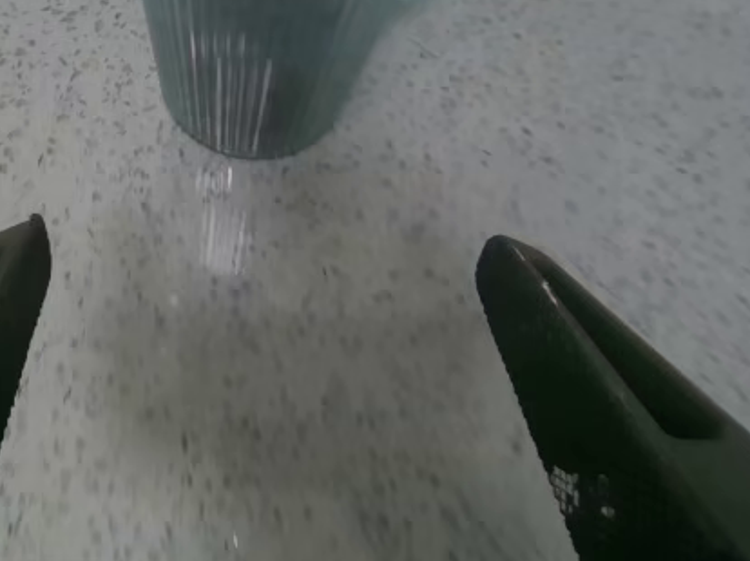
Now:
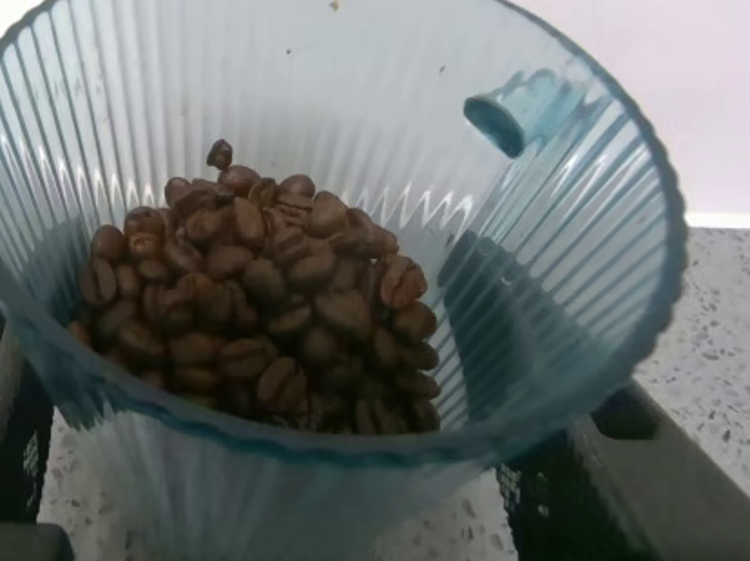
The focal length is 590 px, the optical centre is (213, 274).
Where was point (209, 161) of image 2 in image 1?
out of view
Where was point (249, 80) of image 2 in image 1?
out of view
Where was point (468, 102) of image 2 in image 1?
out of view
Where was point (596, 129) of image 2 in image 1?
out of view
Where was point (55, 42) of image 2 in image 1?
out of view
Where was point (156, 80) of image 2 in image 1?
out of view
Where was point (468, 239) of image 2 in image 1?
out of view
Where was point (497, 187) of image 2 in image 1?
out of view
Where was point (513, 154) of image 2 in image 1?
out of view
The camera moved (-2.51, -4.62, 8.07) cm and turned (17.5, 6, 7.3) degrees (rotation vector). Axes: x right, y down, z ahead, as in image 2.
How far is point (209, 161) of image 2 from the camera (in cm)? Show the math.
Same point in image 1: out of view, so can't triangulate
Estimated depth ≈ 13.6 cm
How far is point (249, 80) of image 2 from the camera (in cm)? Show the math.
Same point in image 1: out of view, so can't triangulate
Estimated depth ≈ 12.9 cm
